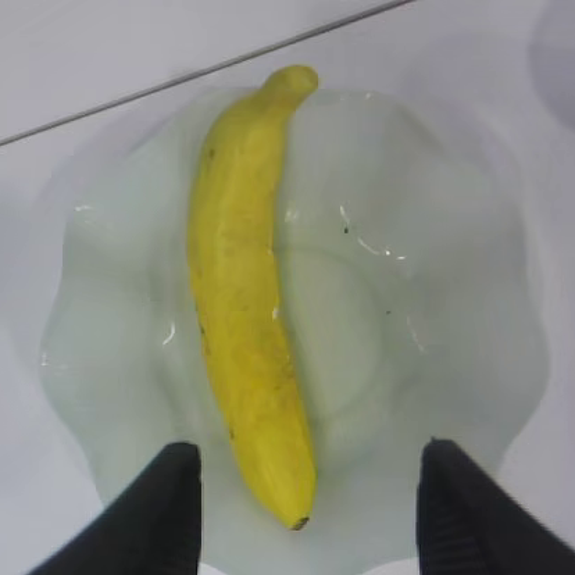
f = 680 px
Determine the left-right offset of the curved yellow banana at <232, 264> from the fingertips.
Left 0.032 m.

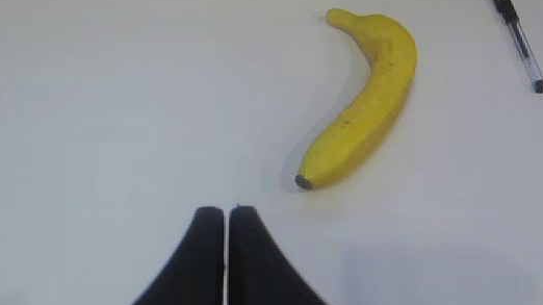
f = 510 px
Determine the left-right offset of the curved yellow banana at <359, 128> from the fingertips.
Right 0.100 m.

